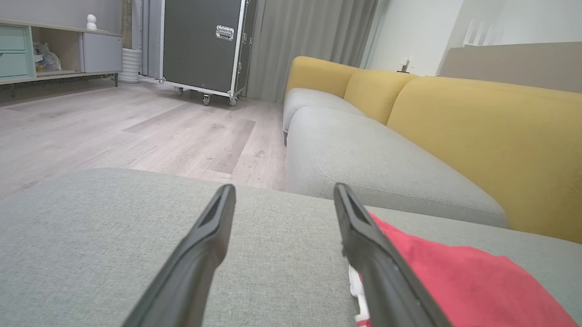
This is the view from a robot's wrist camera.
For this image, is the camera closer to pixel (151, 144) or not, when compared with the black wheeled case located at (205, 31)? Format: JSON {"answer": true}
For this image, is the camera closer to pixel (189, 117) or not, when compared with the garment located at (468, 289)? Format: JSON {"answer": false}
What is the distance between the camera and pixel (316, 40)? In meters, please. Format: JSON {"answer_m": 3.358}
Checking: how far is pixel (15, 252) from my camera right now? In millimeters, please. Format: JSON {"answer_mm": 199}
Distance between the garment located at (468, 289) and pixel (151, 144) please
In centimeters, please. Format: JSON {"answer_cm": 148.8}
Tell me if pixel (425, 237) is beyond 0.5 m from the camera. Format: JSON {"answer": false}
